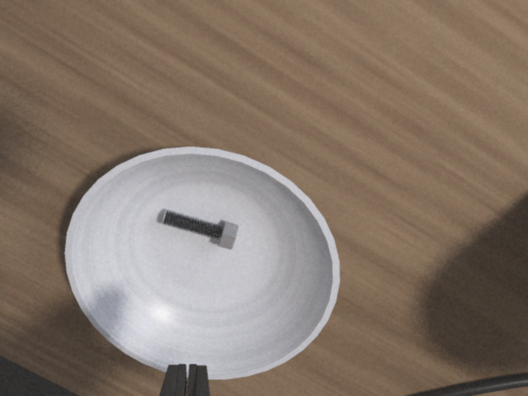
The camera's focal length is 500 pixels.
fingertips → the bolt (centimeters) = 9.9
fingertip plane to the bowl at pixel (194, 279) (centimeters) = 10.5
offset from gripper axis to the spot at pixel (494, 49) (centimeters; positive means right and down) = 11.9, -6.8
